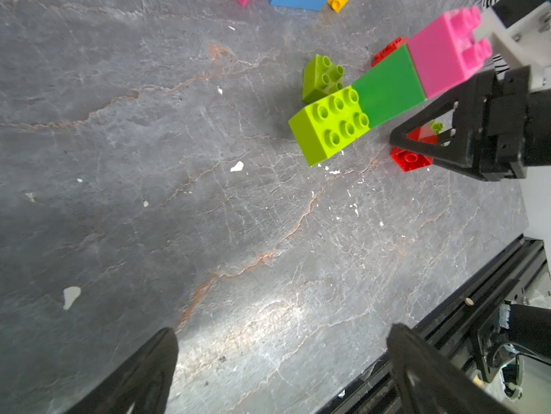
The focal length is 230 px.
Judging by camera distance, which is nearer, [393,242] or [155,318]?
[155,318]

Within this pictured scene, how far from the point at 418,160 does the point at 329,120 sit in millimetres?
172

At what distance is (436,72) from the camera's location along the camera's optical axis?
12.1 cm

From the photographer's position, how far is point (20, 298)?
0.111 meters

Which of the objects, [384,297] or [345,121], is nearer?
[345,121]

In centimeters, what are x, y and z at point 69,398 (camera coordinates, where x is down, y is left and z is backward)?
(8.8, 10.1, -11.5)

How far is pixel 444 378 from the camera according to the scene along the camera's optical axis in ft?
0.208

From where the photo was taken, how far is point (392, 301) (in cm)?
24.1

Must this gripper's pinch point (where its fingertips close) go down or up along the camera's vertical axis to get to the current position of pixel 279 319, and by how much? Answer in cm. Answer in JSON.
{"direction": "down", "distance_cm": 2.9}

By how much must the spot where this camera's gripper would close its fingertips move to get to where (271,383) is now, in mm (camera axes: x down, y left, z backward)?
(68, 4, -71)

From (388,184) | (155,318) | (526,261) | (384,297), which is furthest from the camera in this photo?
(526,261)

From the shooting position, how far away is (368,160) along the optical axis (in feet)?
0.814

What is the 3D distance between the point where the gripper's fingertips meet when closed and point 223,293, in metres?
0.072

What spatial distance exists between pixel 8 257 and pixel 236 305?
0.118 meters

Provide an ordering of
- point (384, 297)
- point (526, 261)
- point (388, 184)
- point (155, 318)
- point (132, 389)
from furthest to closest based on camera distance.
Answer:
point (526, 261), point (388, 184), point (384, 297), point (155, 318), point (132, 389)

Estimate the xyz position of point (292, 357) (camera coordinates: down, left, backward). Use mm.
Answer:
(108, -13, -177)

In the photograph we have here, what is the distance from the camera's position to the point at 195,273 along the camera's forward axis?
0.150 metres

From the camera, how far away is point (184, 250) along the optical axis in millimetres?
148

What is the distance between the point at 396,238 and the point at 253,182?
0.583 ft

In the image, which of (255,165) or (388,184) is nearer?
(255,165)

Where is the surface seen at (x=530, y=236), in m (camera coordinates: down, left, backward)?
(0.062, -0.586, -0.520)

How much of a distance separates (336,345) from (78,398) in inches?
6.80

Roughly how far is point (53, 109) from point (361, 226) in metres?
0.238

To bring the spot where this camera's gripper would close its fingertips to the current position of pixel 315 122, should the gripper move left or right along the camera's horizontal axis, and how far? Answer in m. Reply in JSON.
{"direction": "right", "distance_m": 0.022}

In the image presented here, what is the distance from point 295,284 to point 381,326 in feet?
0.368

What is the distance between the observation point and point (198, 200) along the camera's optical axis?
156mm

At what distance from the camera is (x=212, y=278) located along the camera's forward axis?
0.155 meters
